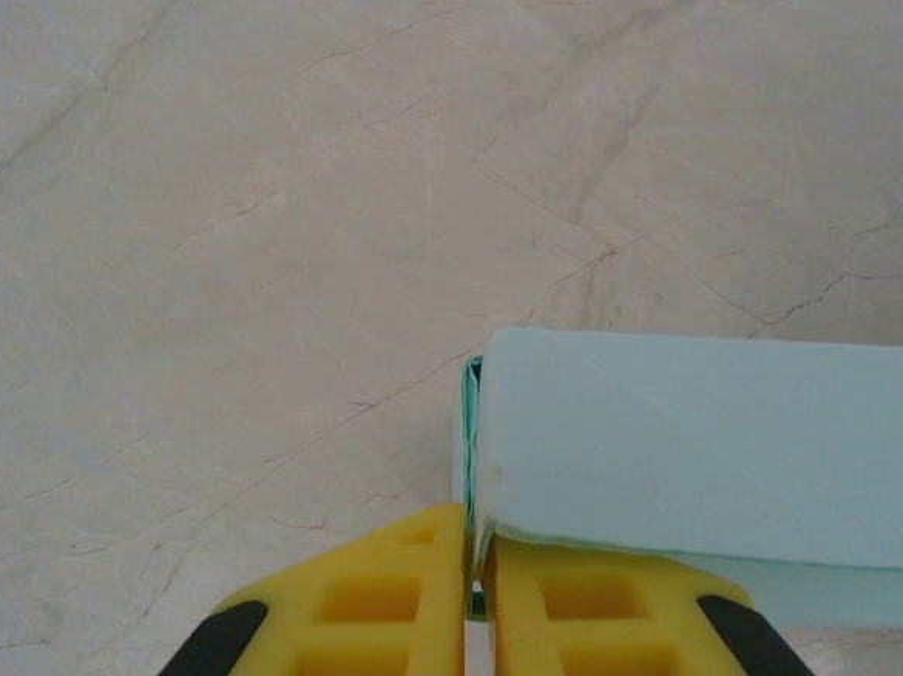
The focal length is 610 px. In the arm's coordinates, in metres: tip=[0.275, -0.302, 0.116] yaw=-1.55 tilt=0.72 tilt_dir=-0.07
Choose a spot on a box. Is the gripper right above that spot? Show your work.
Box: pixel (715, 446)
Spot straight below the gripper: (454, 502)
Gap right in the image ~ 0.034 m
Gap up in the image ~ 0.013 m
Image right, in the arm's axes = (cos(yaw), sin(yaw)) = (cos(-1.55), sin(-1.55)) = (0.021, -1.000)
Image up, in the arm's axes = (-sin(yaw), cos(yaw)) = (1.000, 0.021)
Move = gap right * image right + gap up * image up = 0.034 * (0.021, -1.000) + 0.013 * (1.000, 0.021) = (0.014, -0.034) m
Target = tip + move = (0.275, -0.302) + (0.014, -0.034) = (0.289, -0.336) m
Distance to move = sqrt(0.014**2 + (-0.034)**2) = 0.037 m
Lined up (within 0.02 m)? 0.037 >= 0.02, so no
